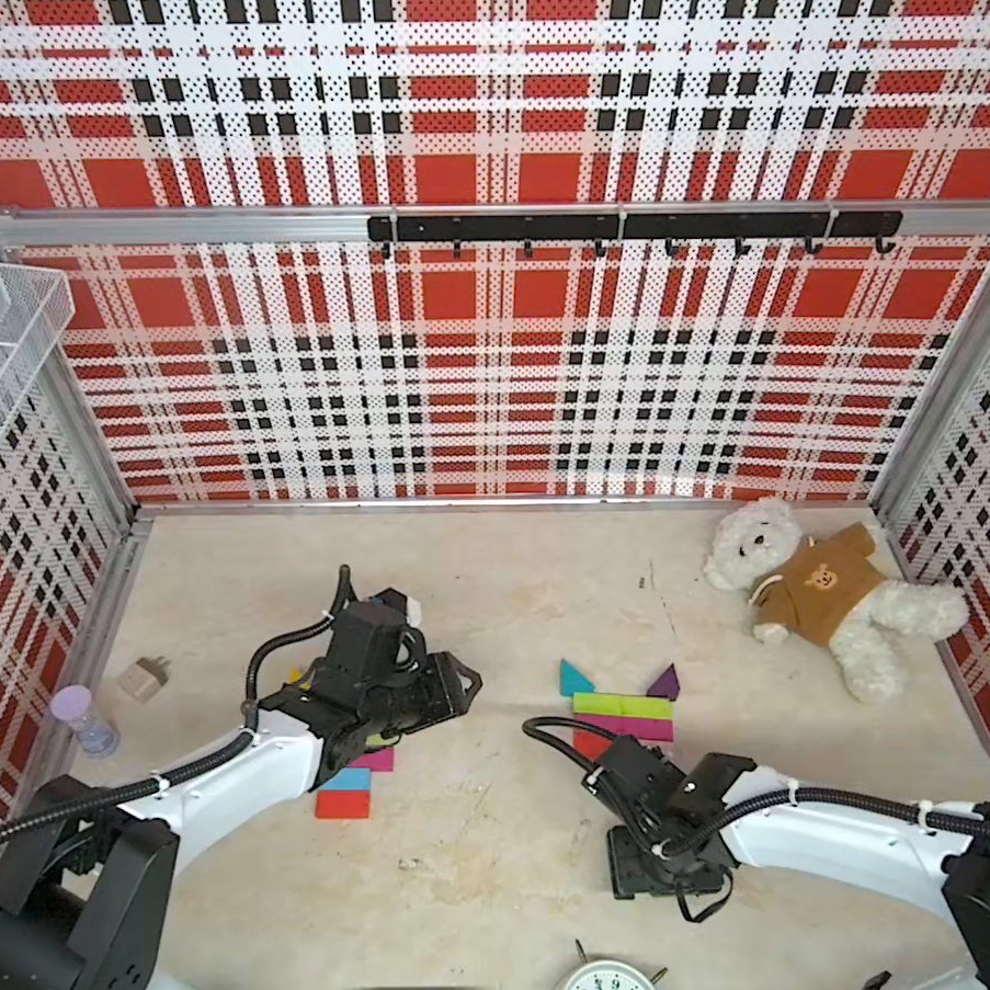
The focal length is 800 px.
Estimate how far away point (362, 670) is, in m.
0.70
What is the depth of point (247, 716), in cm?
61.2
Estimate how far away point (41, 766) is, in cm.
102.2
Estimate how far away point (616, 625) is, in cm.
108.8
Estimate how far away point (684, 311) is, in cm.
103.8
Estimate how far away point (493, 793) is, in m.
0.94
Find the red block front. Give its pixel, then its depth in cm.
(328, 805), 92.8 cm
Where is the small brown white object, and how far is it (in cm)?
(144, 679), 101.3 cm
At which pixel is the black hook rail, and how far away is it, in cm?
(384, 231), 89.9 cm
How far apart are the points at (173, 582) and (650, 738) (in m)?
0.70
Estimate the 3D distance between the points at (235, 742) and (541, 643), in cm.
56.9
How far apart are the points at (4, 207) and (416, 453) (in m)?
0.59
